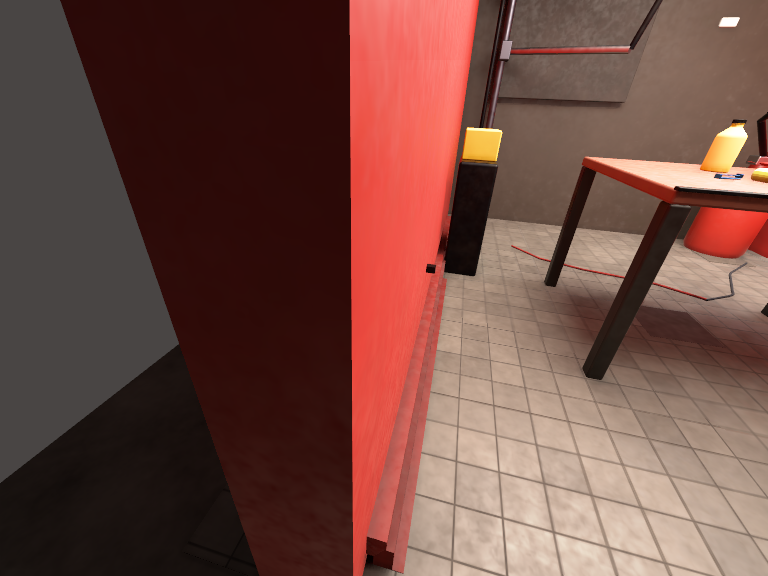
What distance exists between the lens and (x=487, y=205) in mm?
2049

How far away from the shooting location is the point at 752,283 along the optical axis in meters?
2.424

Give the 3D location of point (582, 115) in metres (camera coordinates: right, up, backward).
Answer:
(1.910, 1.660, -3.028)

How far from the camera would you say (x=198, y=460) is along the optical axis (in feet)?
3.397

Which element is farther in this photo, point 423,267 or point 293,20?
point 423,267

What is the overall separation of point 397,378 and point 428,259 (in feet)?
2.258

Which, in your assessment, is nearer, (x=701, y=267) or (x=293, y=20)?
(x=293, y=20)

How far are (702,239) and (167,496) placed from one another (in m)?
4.239

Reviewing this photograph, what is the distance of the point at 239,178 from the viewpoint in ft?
0.929

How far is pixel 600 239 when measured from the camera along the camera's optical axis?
317.8cm

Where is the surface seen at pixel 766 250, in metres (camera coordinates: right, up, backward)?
(3.574, 0.350, -2.940)

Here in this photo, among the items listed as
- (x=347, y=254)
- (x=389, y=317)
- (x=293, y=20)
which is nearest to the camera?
(x=293, y=20)

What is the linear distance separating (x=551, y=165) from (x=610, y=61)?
911mm

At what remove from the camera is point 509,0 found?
104.89 inches

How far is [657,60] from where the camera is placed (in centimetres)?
273.0

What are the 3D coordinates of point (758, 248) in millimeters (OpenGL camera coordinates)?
(3593, 379, -3019)

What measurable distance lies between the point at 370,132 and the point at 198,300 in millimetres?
271

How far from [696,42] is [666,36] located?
0.240m

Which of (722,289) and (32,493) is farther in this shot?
(722,289)

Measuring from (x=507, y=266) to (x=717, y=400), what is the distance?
1.390 meters

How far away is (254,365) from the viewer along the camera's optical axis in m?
0.400

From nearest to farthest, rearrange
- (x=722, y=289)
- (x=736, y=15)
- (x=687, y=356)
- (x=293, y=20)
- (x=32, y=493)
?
1. (x=293, y=20)
2. (x=32, y=493)
3. (x=687, y=356)
4. (x=722, y=289)
5. (x=736, y=15)

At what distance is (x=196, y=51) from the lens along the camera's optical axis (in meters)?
0.242
